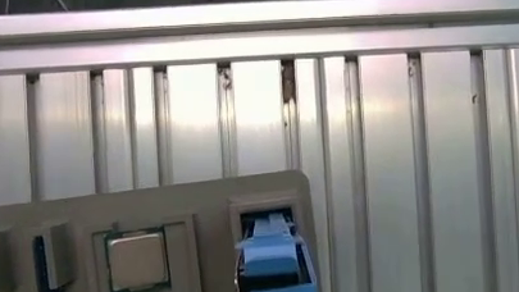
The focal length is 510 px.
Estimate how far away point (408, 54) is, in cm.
32.4
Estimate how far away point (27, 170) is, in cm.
31.6
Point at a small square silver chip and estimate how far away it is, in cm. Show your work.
Position in the image: (136, 263)
Edges: (133, 232), (141, 289)
Span in the image = √((141 − 133)² + (289 − 232)²) = 58 px
Actual span ≈ 3.4 cm
Distance from the camera = focal length × actual span / span in the image = 510 × 3.4 / 58 = 29.9 cm
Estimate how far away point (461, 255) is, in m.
0.320
